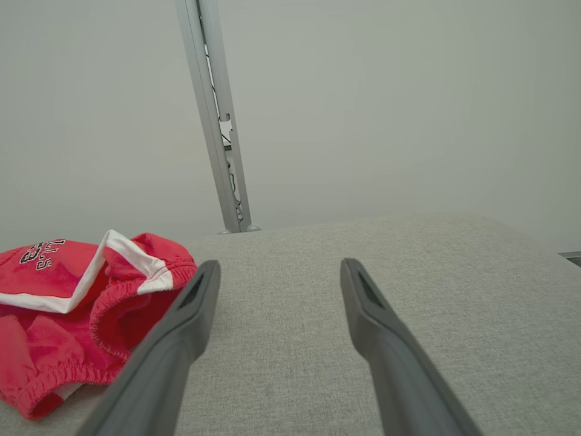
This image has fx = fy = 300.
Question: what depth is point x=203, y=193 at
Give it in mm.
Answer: 701

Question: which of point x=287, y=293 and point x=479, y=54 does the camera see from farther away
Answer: point x=479, y=54

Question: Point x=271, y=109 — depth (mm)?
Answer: 644

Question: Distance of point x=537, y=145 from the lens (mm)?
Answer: 696

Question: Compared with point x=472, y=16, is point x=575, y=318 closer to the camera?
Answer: yes

